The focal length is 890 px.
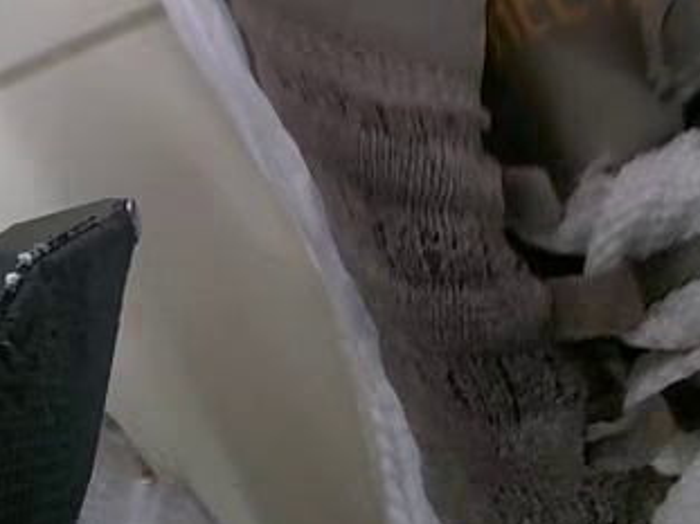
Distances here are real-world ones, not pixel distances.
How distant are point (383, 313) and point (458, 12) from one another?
3.8 cm

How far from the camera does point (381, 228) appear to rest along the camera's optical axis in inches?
4.31

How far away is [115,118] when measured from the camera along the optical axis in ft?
0.612

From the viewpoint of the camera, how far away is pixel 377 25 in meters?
0.106

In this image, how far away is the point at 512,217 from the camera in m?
0.107

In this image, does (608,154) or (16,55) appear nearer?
(608,154)

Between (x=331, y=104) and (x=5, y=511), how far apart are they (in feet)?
0.197

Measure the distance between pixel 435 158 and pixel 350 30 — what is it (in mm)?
19

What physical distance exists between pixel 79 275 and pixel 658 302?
6.5 cm

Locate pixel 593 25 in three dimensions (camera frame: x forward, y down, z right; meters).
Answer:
(0.112, -0.031, 0.032)

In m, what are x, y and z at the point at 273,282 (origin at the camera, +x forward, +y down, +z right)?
(0.177, 0.004, -0.015)

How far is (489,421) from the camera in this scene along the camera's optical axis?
0.362 feet

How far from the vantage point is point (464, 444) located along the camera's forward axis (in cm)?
11.2

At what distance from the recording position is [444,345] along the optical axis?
11.0cm

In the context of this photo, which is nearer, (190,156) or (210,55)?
(210,55)

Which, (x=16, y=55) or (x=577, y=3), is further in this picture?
(x=16, y=55)

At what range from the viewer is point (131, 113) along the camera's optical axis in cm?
18.7

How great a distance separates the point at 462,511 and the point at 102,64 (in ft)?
0.409

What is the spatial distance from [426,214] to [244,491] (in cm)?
8.0

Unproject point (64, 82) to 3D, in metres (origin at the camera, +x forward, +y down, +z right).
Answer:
(0.188, -0.039, -0.062)

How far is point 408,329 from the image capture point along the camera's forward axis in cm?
11.0
